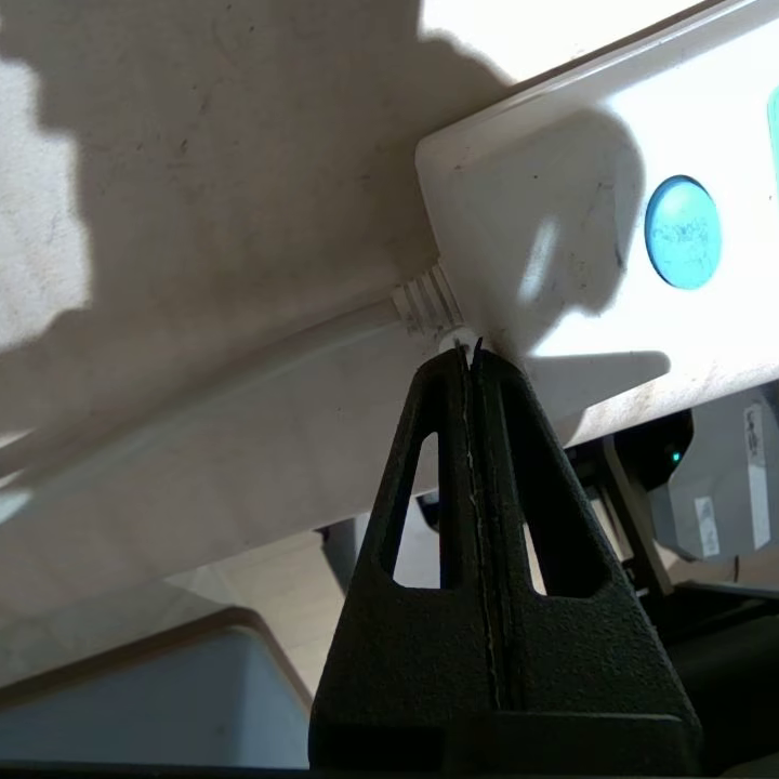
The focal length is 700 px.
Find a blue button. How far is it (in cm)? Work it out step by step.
Position in the image: (681, 220)
Edges: (683, 176), (683, 288)
Size in pixels = 288 − 176 = 112 px
Actual size ≈ 2.0 cm
Distance from the camera = focal length × actual size / size in pixels = 700 × 2.0 / 112 = 12.5 cm
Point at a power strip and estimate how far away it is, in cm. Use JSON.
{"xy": [676, 131], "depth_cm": 11.9}
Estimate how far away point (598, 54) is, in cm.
12.7
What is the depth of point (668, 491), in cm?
81.5
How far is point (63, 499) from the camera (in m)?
0.155
